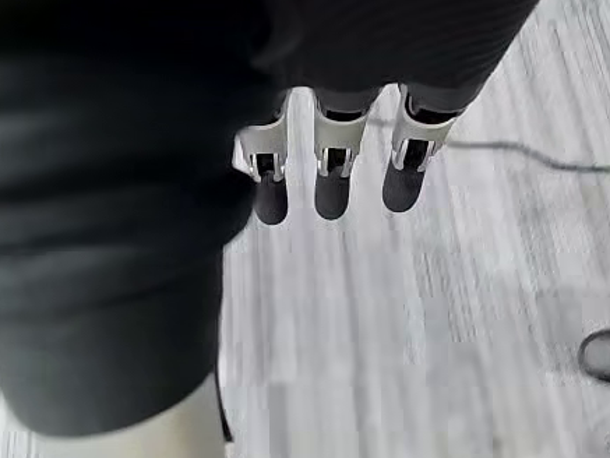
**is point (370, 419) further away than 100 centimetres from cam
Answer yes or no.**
no

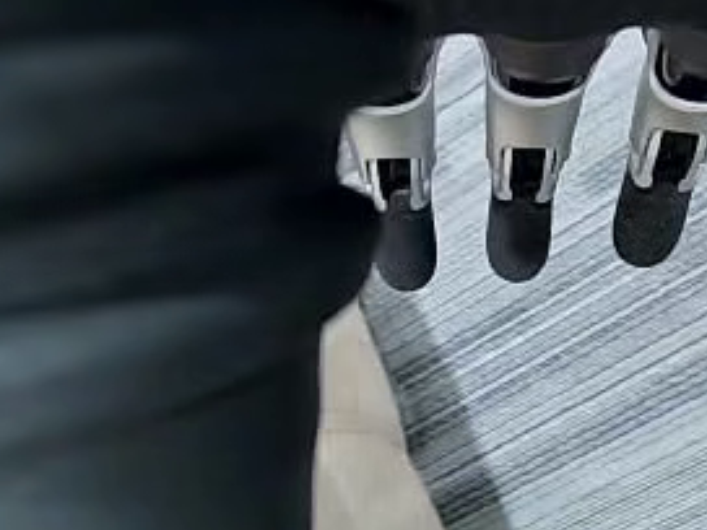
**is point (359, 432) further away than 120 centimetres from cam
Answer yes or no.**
no

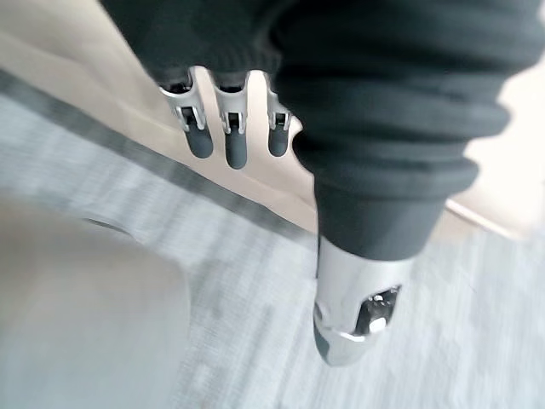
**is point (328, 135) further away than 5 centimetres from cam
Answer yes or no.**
yes

